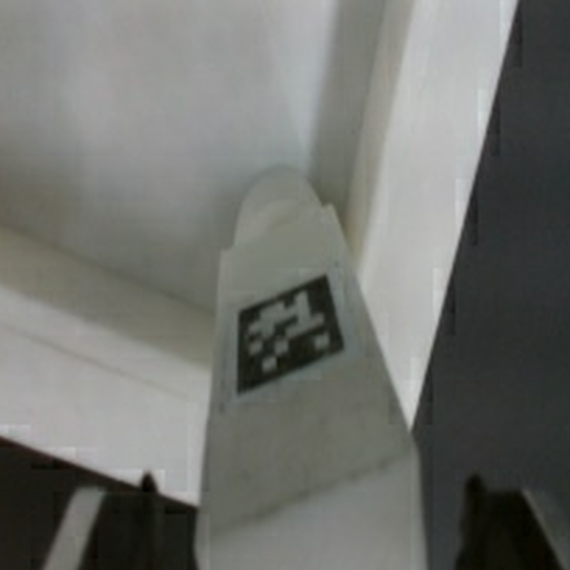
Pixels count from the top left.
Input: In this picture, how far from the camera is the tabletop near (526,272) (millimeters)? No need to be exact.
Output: 167
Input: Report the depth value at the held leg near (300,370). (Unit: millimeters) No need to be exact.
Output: 78
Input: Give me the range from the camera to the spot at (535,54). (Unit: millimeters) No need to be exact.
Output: 151
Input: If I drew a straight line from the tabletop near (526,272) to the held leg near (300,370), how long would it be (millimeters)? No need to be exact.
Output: 125
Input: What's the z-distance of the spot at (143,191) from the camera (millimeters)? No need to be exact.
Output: 146
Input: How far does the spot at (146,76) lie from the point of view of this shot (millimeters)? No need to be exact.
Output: 139
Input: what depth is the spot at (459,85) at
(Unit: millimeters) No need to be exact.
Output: 122
